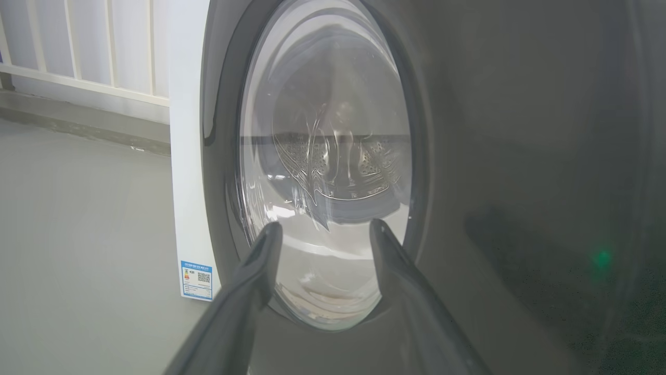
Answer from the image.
How far is the blue label sticker at pixel (197,279) from where the picture was taken? Use mm. Return JSON.

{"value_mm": 546}

What depth would a depth sensor at the camera report for the spot at pixel (142,55)? Use mm. Return JSON.

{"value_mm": 1019}

Does the gap between the lens and the spot at pixel (73,267) exceed 900 mm? Return JSON.

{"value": false}

Roughly how far is the blue label sticker at pixel (197,279) from the spot at pixel (47,263) in the actual scene? Use mm. Return JSON.

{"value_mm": 393}

What is the depth value of the spot at pixel (82,70)? Use mm. Return JSON.

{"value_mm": 1040}

If I drew a straight line from the spot at pixel (142,55) to the spot at pixel (145,252), how long would it be? Use mm. Return JSON.

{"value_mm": 826}

